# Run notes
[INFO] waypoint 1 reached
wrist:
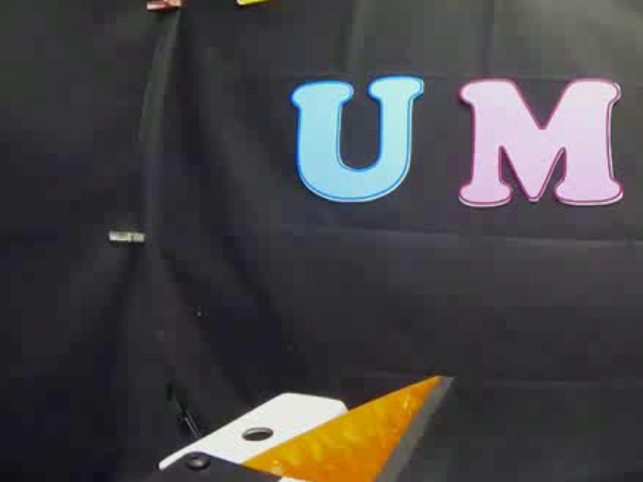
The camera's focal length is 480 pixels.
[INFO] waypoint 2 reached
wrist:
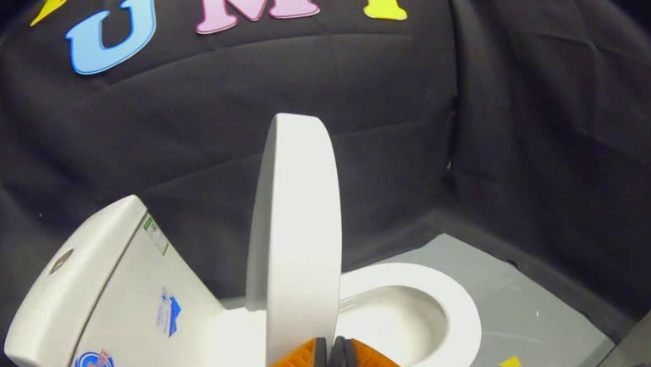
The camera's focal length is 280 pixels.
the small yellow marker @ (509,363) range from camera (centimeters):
47.1
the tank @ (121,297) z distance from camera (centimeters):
21.4
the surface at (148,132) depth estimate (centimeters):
65.9
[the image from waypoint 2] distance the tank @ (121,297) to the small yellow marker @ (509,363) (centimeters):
87.7
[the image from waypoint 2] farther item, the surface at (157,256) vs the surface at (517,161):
surface at (517,161)
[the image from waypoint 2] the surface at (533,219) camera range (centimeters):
81.4
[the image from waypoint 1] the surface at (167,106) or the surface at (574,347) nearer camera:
surface at (574,347)
